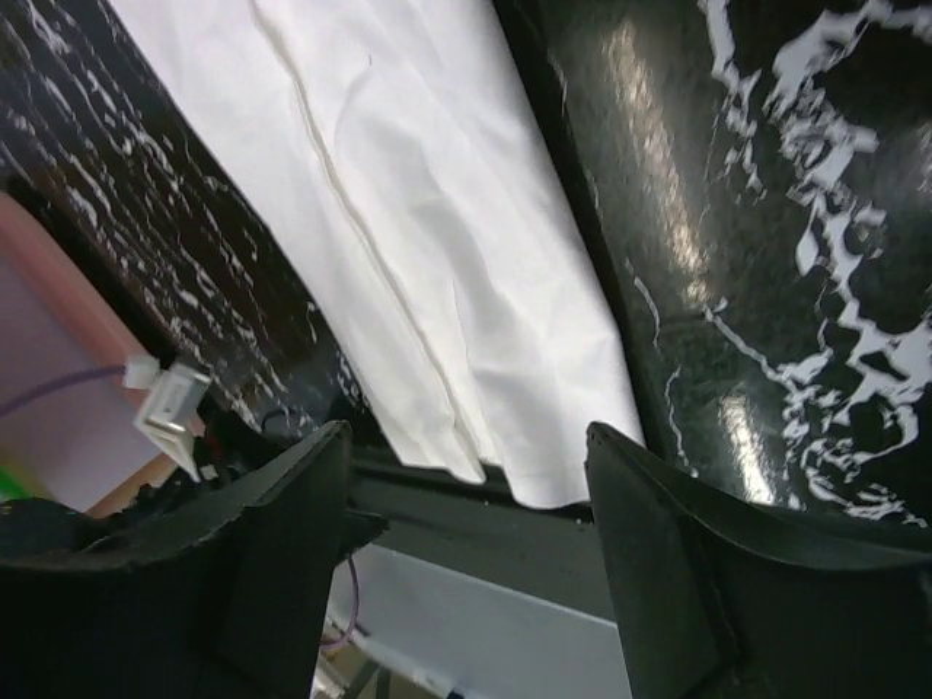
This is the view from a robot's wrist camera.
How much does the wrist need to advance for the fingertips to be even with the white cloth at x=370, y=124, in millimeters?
181 millimeters
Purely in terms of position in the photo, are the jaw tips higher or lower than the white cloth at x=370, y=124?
lower
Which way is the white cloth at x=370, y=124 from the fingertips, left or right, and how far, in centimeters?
4.6 centimeters to the left
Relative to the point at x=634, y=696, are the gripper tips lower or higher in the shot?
higher
